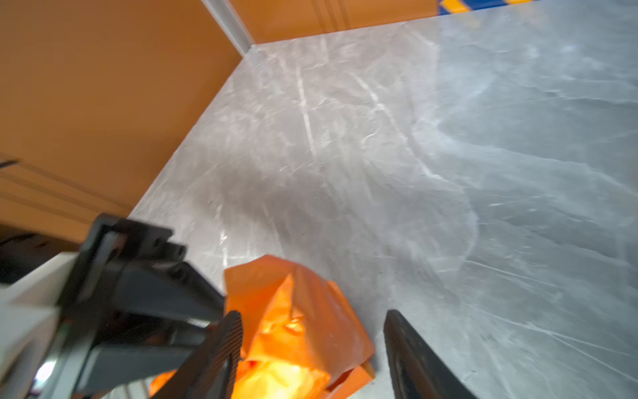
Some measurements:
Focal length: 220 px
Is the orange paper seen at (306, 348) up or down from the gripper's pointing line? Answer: down
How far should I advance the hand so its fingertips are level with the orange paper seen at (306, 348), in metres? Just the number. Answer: 0.018
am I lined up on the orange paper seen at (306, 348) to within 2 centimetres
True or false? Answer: false
